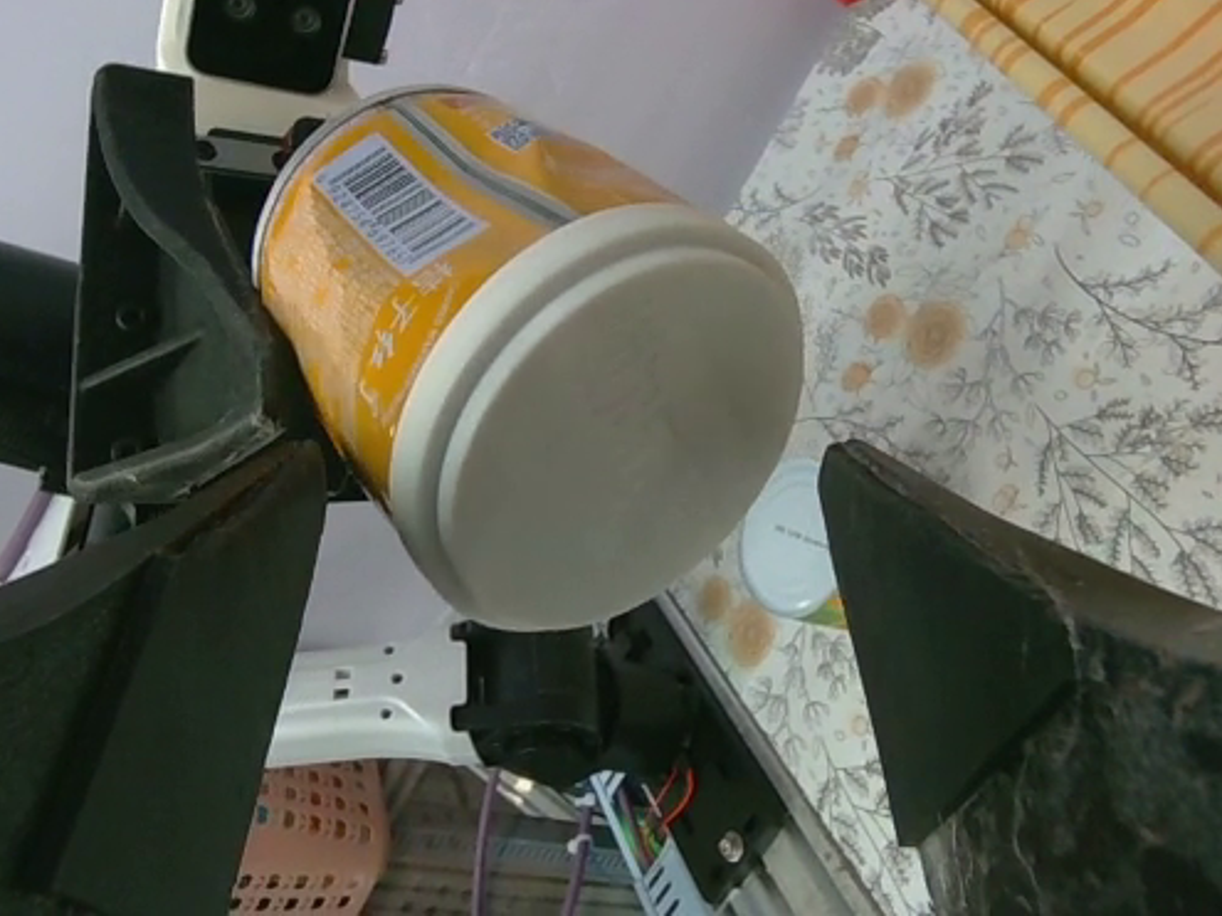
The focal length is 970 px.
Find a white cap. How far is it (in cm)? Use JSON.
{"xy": [601, 411], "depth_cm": 12.7}
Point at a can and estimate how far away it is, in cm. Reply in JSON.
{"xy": [551, 359], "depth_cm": 11.8}
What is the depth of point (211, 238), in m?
0.189
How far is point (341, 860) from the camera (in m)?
0.781
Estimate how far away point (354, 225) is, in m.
0.144
